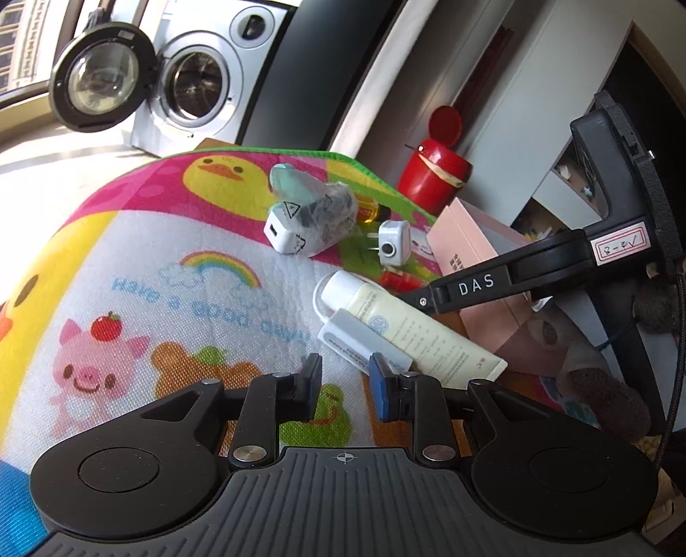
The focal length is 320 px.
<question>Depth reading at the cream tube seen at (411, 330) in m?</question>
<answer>0.173 m</answer>
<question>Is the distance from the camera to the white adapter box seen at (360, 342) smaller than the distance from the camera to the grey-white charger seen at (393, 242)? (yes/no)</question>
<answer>Yes</answer>
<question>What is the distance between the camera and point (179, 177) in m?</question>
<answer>0.262 m</answer>
